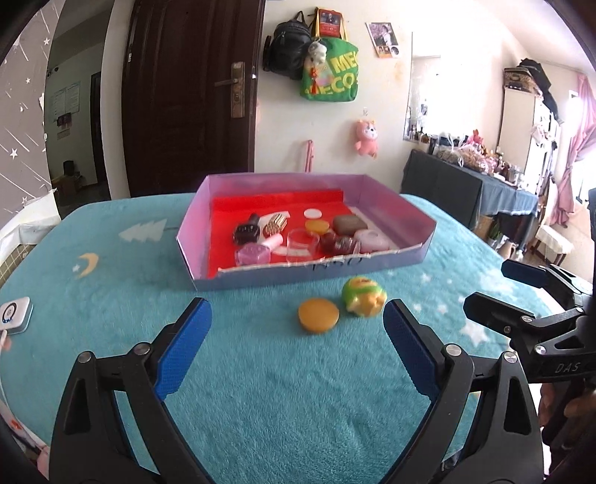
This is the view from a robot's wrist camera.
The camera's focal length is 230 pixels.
Q: Of the two, point <148, 95> and point <293, 428>, which is closest to the camera?
A: Point <293, 428>.
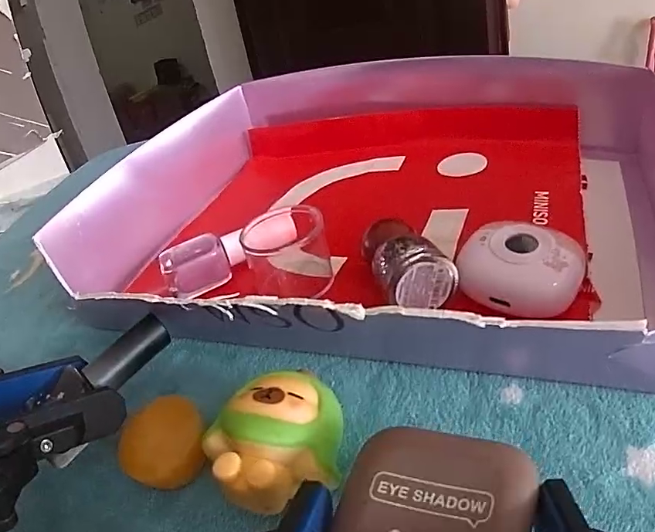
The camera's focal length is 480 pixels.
Q: Of the two, point <583, 425> and point <388, 236>, which is closest to the camera?
A: Point <583, 425>.
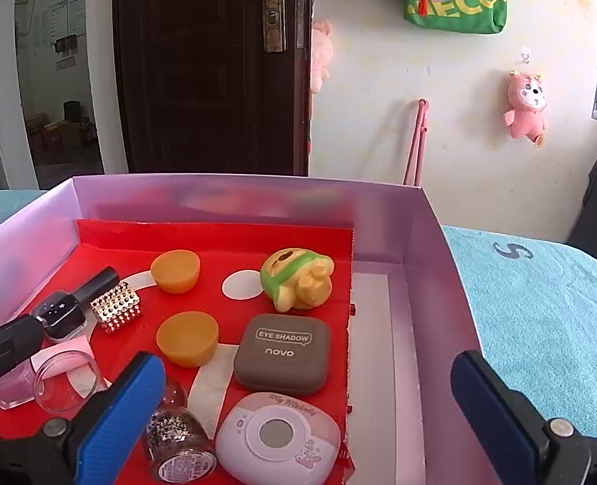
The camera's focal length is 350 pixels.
Q: Of the two, point <320, 451> and point <194, 260>, which is closest to the camera?
A: Point <320, 451>.
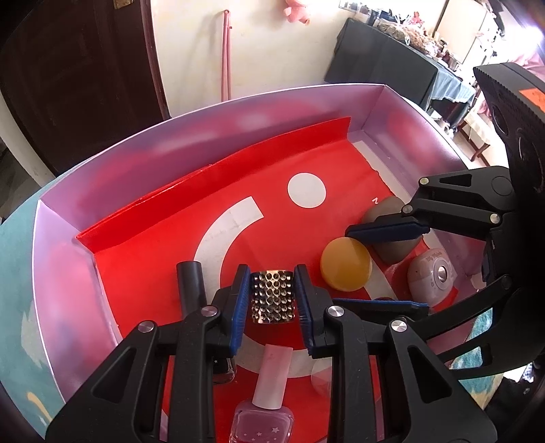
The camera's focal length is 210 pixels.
Q: Of the two, point <322, 216> and point <148, 260>, which is closest to the camera?
A: Point <148, 260>.
